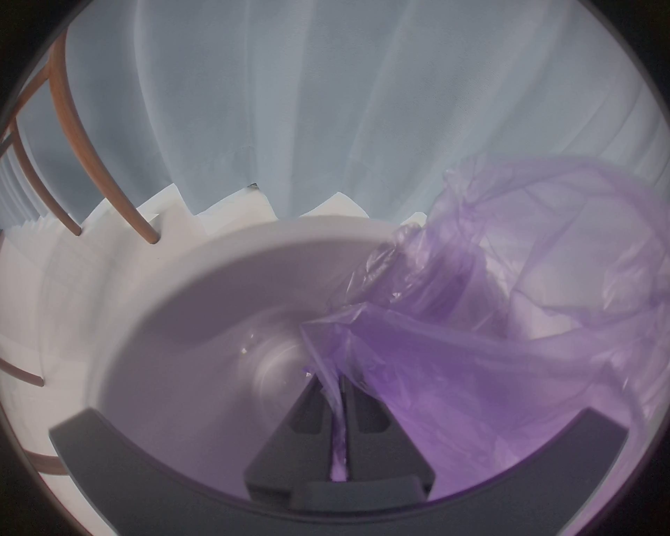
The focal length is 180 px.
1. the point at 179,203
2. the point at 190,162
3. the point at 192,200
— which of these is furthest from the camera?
the point at 179,203

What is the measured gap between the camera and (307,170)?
0.793ft

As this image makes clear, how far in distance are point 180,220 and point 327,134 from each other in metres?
0.336

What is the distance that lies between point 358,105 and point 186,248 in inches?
14.71

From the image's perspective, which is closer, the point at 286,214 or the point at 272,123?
the point at 272,123

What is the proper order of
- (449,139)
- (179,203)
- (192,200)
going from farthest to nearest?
(179,203), (192,200), (449,139)

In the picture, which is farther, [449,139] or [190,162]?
[190,162]

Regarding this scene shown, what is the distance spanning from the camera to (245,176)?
31.0cm

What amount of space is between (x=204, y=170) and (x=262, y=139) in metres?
0.115

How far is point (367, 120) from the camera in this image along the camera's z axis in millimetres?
231

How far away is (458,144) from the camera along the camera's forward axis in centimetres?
16.6

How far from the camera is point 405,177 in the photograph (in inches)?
9.78

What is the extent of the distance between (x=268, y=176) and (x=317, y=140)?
0.092 m

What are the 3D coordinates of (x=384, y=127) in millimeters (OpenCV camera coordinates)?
(75, -214, 225)

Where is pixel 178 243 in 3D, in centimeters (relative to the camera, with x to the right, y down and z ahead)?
(-30.2, -4.9, 27.9)

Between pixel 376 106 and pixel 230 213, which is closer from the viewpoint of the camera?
pixel 376 106

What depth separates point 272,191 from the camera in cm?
26.3

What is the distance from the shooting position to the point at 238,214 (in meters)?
0.336

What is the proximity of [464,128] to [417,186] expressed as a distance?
0.104 metres

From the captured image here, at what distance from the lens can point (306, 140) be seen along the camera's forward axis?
0.639 feet

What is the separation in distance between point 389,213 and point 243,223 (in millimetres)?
279

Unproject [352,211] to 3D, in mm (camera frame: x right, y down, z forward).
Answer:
(38, -124, 381)

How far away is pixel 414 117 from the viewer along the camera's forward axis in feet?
0.611
